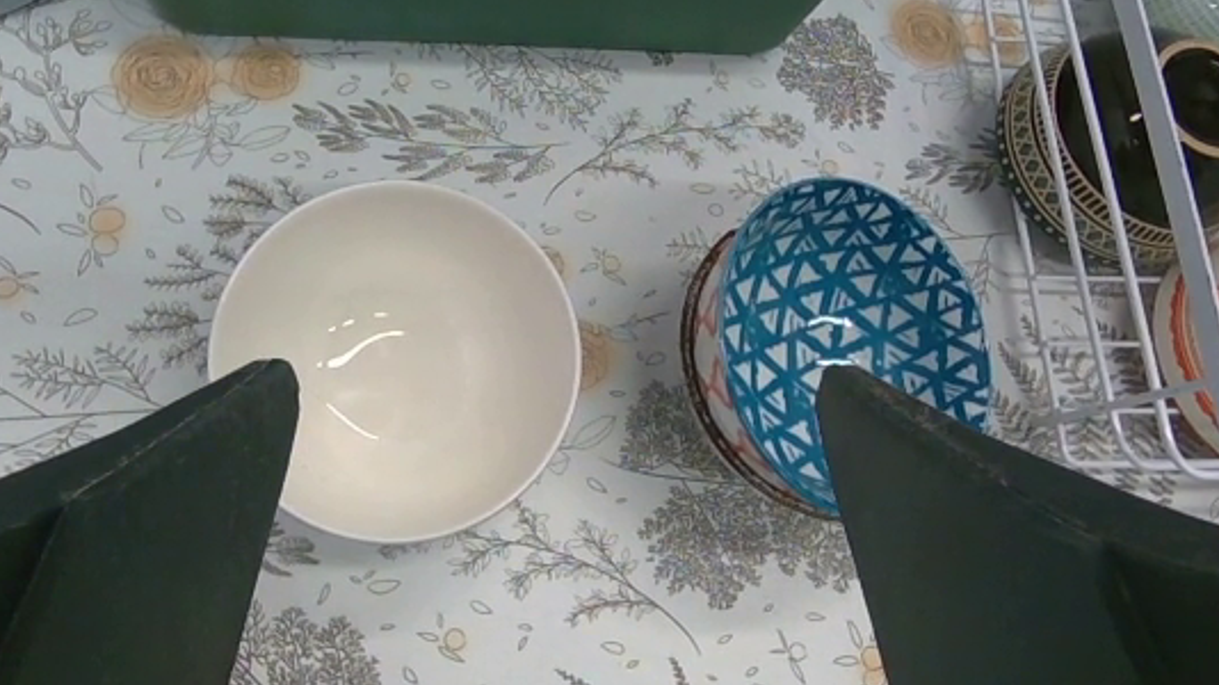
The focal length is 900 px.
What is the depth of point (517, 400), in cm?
30.9
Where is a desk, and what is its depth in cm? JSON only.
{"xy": [539, 683], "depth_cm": 32.1}
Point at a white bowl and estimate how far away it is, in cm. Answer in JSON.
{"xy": [396, 359], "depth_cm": 33.9}
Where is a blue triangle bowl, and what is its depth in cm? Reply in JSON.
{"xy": [845, 325], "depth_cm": 35.2}
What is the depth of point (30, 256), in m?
0.334
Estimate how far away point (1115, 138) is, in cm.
36.2
